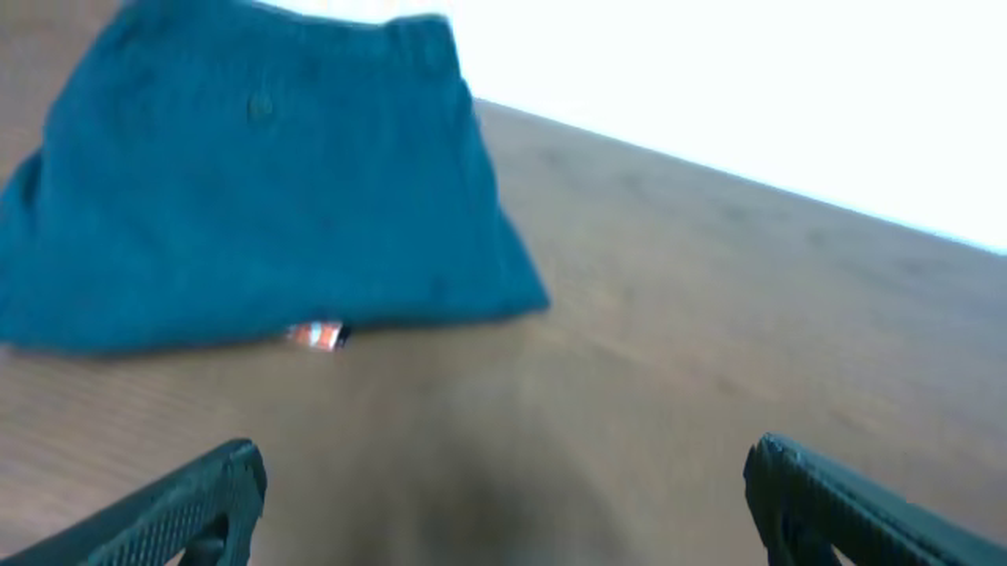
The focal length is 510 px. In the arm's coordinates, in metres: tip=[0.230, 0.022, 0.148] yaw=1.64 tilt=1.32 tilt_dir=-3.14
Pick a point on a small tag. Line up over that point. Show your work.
Small tag: at (317, 334)
Where the gripper would land: below the picture
Error right in the picture: about -0.076 m
Error up in the picture: about 0.151 m
Picture right, in the arm's axes = (cos(yaw), sin(yaw)) = (cos(1.64), sin(1.64)) = (-0.069, 0.998)
Picture up, in the arm's axes = (-sin(yaw), cos(yaw)) = (-0.998, -0.069)
Move = error right * picture right + error up * picture up = -0.076 * (-0.069, 0.998) + 0.151 * (-0.998, -0.069) = (-0.145, -0.086) m
Goal = tip + move = (0.230, 0.022) + (-0.145, -0.086) = (0.085, -0.064) m
Length of the move = sqrt((-0.145)^2 + (-0.086)^2) = 0.169 m
Lined up to begin with (within 0.02 m)? 0.169 >= 0.02, so no
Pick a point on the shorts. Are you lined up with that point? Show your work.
Shorts: at (299, 189)
Where the gripper would land: below the picture
Error right in the picture: about -0.100 m
Error up in the picture: about 0.203 m
Picture right, in the arm's axes = (cos(yaw), sin(yaw)) = (cos(1.64), sin(1.64)) = (-0.069, 0.998)
Picture up, in the arm's axes = (-sin(yaw), cos(yaw)) = (-0.998, -0.069)
Move = error right * picture right + error up * picture up = -0.100 * (-0.069, 0.998) + 0.203 * (-0.998, -0.069) = (-0.196, -0.114) m
Goal = tip + move = (0.230, 0.022) + (-0.196, -0.114) = (0.034, -0.092) m
Length of the move = sqrt((-0.196)^2 + (-0.114)^2) = 0.227 m
Lined up (within 0.02 m)? 0.227 >= 0.02, so no
